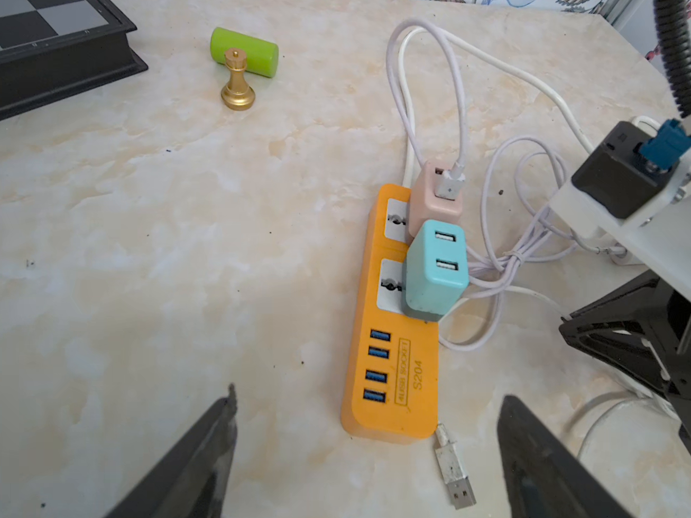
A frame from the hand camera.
Measuring how far the green cylinder at (263, 52) is from the USB plug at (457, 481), with the tape's end hooked on the USB plug, which way does the tape run across the photo: left or right? -> Left
To close the gap between the green cylinder at (263, 52) and the teal adapter by moving only the green cylinder at (263, 52), which way should the arm slide it in the image, right or left? -> Right
Does the USB plug come before or after the image centre in a right-to-left scan? -> Before
Using top-left origin pixel coordinates, which of the orange power strip or the teal adapter has the maximum vertical coordinate? -> The orange power strip
If the only one of the green cylinder at (263, 52) and the orange power strip left unmoved is the one nearest the lens, is the green cylinder at (263, 52) left unmoved? -> No
